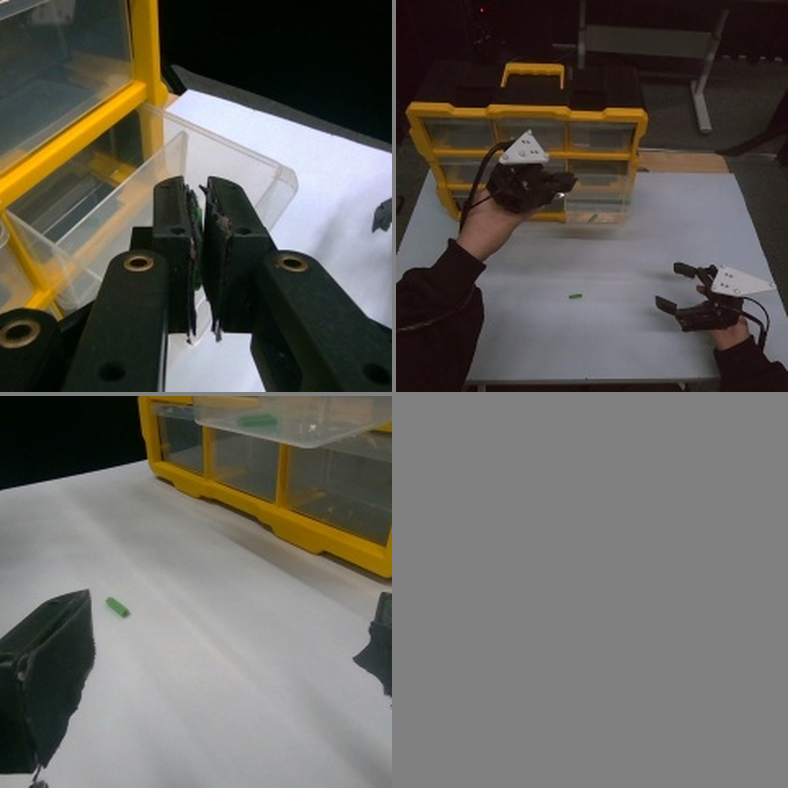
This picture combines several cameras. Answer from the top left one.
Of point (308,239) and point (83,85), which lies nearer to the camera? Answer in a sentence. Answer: Between point (308,239) and point (83,85), the lens is nearest to point (83,85).
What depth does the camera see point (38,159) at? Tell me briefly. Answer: Point (38,159) has a depth from the camera of 17.9 centimeters.
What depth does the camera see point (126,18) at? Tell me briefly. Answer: Point (126,18) lies at roughly 20.3 centimeters from the camera.
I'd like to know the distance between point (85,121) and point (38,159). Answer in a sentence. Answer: The real-world distance between point (85,121) and point (38,159) is approximately 3.9 centimeters.
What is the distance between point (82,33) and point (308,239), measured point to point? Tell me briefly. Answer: Point (82,33) and point (308,239) sit about 32.9 centimeters from each other.
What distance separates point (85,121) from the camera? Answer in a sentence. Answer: Relative to the camera, point (85,121) sits at a depth of 20.4 centimeters.
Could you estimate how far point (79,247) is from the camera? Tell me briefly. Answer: The image puts point (79,247) at a depth of 18.9 centimeters.
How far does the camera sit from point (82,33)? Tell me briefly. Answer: Point (82,33) has a depth from the camera of 18.0 centimeters.
